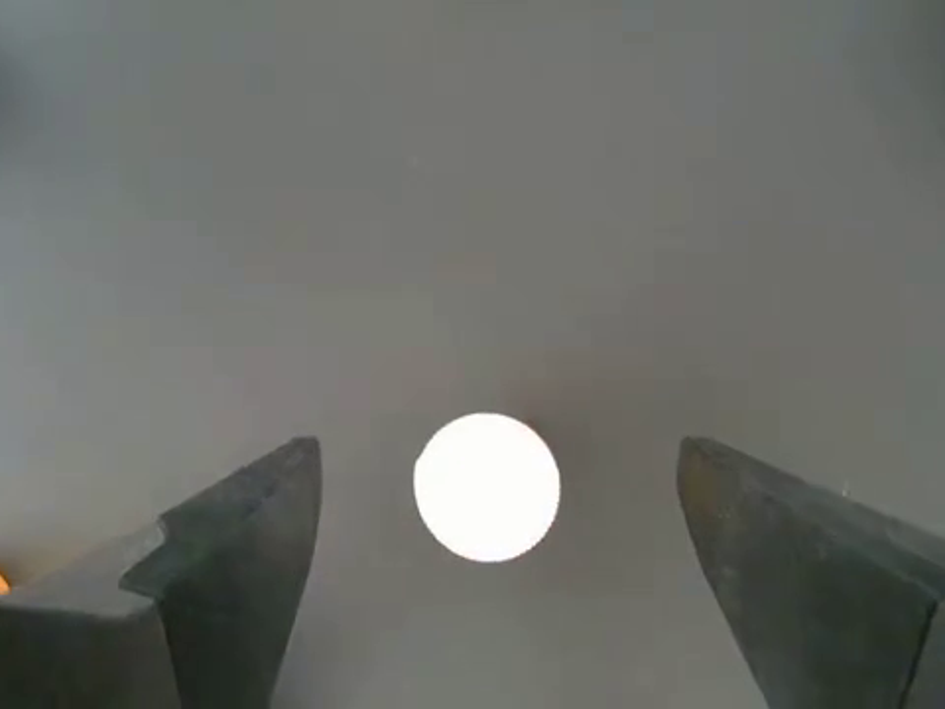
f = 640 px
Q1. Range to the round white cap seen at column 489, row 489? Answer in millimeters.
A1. 118 mm

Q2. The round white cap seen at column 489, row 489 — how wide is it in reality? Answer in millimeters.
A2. 27 mm

